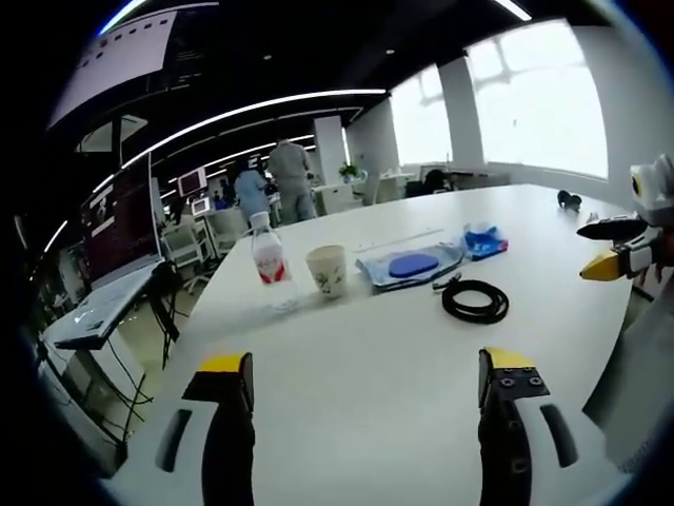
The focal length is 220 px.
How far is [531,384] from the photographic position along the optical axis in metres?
0.06

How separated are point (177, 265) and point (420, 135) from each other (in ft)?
14.48

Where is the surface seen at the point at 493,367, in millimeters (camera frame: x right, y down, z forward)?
(61, 49, 80)

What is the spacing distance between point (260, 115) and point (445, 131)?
4012 millimetres

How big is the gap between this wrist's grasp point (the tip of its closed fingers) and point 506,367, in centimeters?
8.4

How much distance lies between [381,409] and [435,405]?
0.179 feet

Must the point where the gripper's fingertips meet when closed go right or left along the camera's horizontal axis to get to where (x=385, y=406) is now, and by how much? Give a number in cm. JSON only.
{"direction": "right", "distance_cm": 2.9}

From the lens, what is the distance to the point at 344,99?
4364 millimetres

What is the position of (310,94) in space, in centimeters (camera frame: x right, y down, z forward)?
(-95.0, -317.4, 333.8)

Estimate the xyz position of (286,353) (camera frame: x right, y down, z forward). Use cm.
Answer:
(-10.2, 13.1, 28.2)

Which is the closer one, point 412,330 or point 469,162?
point 412,330

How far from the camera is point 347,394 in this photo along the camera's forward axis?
0.21 m

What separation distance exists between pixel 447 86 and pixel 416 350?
369.1 cm

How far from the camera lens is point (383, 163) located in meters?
5.03

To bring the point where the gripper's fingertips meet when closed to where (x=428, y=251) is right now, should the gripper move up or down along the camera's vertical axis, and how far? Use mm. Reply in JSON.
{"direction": "up", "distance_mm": 70}

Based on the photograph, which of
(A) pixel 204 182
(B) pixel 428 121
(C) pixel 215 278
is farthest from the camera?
(B) pixel 428 121

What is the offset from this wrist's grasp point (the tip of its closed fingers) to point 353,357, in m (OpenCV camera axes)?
(-0.005, 0.073, 0.139)

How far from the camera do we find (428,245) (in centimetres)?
56.3

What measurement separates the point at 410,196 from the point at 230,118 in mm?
4244

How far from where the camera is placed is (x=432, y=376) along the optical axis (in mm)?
214

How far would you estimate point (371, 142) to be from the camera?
17.368ft

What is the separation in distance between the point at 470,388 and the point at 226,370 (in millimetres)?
224

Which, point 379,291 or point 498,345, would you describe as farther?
point 379,291

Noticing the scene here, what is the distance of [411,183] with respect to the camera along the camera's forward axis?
2847 millimetres

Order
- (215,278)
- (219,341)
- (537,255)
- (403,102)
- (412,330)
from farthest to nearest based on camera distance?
(403,102) > (215,278) > (537,255) > (219,341) > (412,330)

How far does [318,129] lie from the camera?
5152mm

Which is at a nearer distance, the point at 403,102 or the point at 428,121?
the point at 428,121
